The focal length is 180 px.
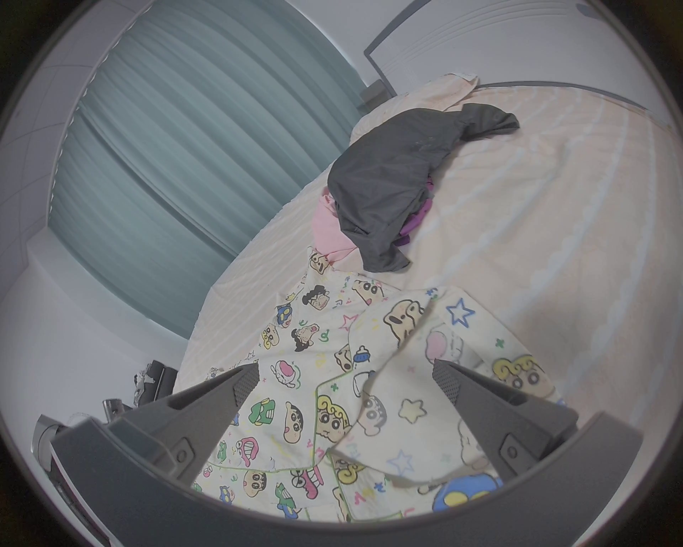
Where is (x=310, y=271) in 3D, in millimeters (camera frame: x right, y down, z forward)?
(-53, -2, 323)

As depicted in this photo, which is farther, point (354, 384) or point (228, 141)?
point (228, 141)

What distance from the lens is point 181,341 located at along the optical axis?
6.001 ft

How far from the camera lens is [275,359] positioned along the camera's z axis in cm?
25.3

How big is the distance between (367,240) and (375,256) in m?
0.024

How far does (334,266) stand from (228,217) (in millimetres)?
1419

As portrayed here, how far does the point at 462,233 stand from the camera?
0.199 meters

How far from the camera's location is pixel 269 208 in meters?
1.373

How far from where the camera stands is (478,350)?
0.119 meters

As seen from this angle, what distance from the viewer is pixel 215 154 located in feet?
3.397

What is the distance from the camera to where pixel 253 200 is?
1.304 meters

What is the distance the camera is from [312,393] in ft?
0.612

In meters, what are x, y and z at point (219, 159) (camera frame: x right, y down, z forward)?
(-0.888, -0.831, 1.068)

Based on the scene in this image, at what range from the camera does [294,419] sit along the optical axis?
18.1 cm

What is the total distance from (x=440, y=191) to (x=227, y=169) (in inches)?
57.69

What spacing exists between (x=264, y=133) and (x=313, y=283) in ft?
4.431

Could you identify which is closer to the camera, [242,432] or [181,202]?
[242,432]

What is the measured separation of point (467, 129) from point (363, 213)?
0.952ft

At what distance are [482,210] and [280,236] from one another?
2.233ft

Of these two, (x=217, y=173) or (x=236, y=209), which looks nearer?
(x=217, y=173)

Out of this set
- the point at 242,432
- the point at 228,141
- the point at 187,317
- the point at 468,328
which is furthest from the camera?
the point at 187,317

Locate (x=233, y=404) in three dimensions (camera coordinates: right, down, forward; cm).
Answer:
(-4.8, 5.8, 6.4)

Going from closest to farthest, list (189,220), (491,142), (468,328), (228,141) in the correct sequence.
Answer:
1. (468,328)
2. (491,142)
3. (228,141)
4. (189,220)
